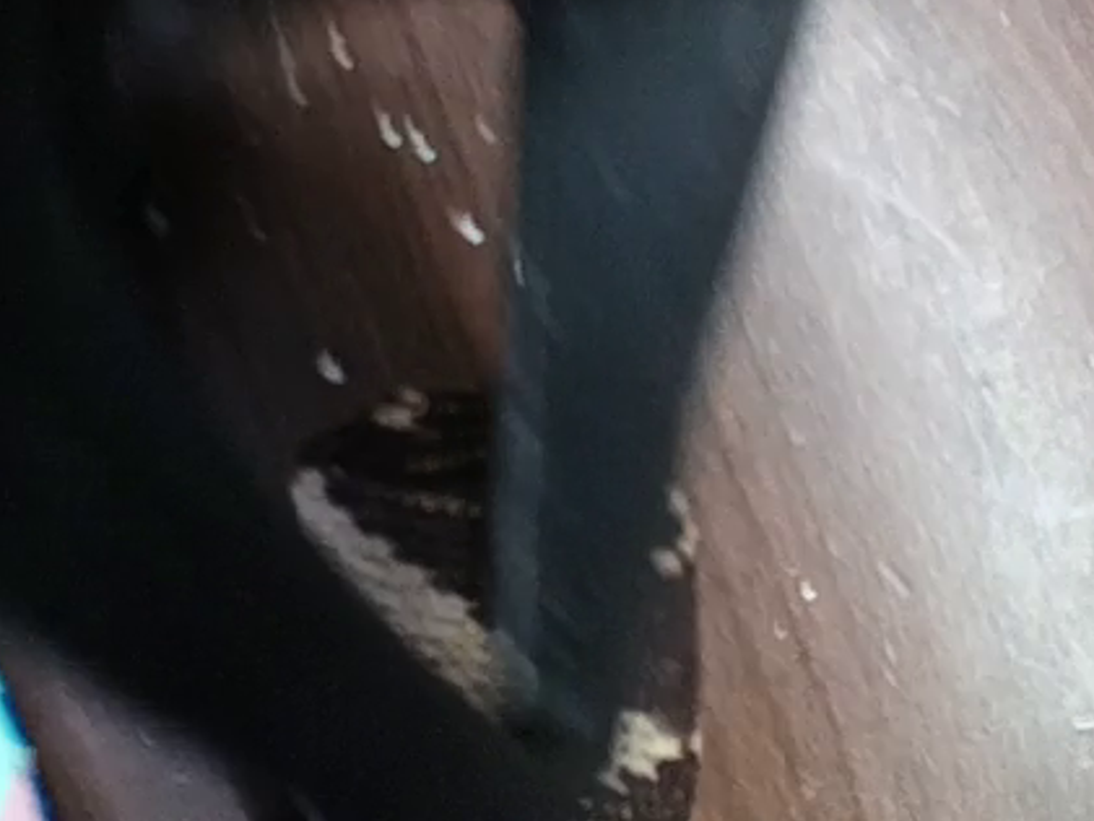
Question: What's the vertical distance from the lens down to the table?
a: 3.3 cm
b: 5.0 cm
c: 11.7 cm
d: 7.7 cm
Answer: c: 11.7 cm

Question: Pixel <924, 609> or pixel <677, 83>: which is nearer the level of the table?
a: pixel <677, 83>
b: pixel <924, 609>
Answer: b: pixel <924, 609>

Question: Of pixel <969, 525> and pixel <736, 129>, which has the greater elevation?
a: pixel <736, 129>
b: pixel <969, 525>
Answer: a: pixel <736, 129>

